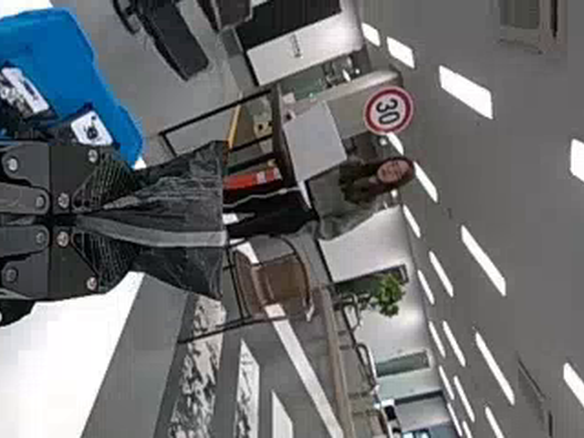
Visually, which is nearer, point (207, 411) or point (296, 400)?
point (207, 411)

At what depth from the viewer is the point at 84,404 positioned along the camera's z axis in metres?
0.464

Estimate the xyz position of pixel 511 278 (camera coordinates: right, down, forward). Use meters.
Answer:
(2.549, 0.691, 4.778)

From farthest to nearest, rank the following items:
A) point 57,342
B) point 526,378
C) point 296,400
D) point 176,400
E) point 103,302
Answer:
point 526,378, point 296,400, point 176,400, point 103,302, point 57,342

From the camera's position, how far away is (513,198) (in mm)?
4088

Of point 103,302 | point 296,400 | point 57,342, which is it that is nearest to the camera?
point 57,342

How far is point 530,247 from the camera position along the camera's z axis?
4055 millimetres

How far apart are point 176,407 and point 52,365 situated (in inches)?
70.36

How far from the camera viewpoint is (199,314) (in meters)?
2.630

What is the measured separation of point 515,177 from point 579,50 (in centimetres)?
159.1

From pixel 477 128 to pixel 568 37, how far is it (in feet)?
6.299

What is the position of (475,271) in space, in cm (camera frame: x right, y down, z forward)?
(276.2, 78.8, 618.7)

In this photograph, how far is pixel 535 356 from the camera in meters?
4.804

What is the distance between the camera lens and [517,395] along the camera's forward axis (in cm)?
576.6

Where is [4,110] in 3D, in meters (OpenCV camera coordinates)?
(-0.336, -0.127, 0.437)

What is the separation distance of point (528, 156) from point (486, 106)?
0.753 metres

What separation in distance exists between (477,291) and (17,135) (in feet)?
22.305

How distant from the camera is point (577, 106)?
267.1 cm

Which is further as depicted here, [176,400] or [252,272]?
[252,272]

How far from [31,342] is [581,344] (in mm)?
4365

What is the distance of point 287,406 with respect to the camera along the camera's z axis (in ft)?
12.023

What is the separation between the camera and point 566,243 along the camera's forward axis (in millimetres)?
3362

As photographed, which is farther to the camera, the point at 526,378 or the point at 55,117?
the point at 526,378
